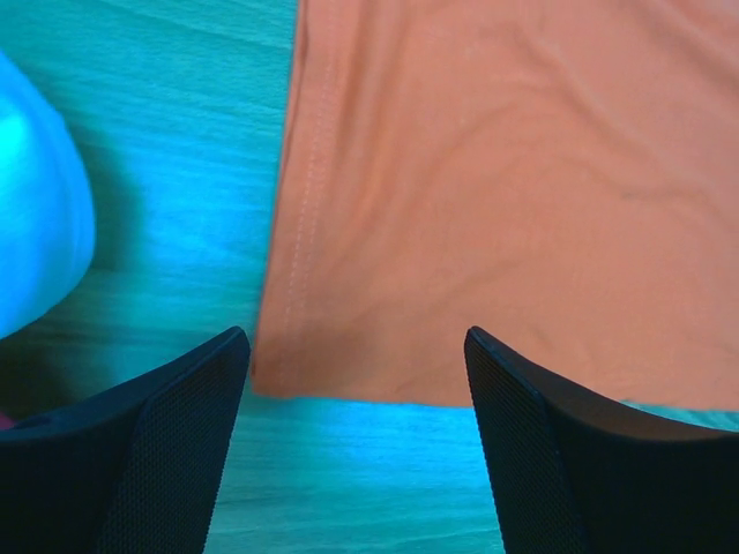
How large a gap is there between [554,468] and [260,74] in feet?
0.606

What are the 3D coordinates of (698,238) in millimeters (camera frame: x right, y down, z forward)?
(191, -26, 262)

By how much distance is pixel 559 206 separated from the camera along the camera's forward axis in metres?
0.235

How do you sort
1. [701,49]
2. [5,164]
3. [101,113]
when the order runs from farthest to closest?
[701,49] > [101,113] > [5,164]

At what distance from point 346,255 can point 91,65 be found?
12.6 cm

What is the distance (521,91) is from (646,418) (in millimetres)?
196

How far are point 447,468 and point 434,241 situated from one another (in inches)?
4.31

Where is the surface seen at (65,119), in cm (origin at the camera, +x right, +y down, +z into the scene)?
(-11.8, -6.3, 17.2)

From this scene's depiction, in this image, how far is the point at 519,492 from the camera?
98 millimetres

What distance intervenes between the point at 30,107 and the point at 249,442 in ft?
0.466

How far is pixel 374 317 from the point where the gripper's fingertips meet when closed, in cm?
5.8

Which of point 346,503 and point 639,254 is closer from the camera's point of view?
point 346,503

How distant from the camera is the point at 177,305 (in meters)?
0.184

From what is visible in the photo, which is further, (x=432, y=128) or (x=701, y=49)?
(x=701, y=49)

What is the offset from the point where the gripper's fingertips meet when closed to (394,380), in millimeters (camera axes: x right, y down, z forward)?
(16, 27, 61)

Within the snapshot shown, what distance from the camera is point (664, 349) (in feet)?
0.839

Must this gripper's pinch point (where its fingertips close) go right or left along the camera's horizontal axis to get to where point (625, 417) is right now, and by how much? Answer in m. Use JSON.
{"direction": "right", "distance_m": 0.049}

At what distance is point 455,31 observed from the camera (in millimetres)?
217

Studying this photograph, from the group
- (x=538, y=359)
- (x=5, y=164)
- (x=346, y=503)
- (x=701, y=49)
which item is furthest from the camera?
(x=701, y=49)

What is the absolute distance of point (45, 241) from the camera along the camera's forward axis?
122 mm

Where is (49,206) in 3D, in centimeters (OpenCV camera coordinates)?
(-8.9, -2.1, 12.3)

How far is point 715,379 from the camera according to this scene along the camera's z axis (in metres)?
0.267

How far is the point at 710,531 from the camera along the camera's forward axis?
0.154 ft

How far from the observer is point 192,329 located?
186 millimetres

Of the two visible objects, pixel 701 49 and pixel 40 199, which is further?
pixel 701 49

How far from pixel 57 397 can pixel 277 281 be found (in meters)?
0.095

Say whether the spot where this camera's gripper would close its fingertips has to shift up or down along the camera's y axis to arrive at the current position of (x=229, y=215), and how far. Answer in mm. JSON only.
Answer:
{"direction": "up", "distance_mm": 47}
